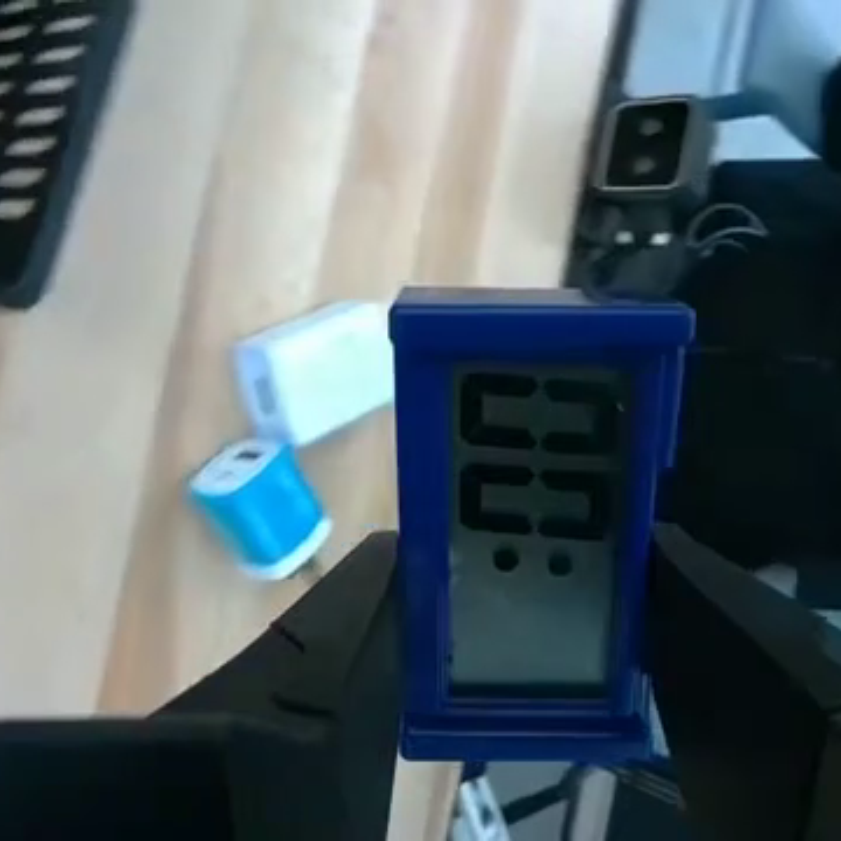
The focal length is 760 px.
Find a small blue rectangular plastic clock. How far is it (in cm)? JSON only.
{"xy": [538, 370], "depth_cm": 8.5}
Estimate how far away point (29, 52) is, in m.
0.16
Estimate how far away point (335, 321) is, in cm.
24.3
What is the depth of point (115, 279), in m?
0.21
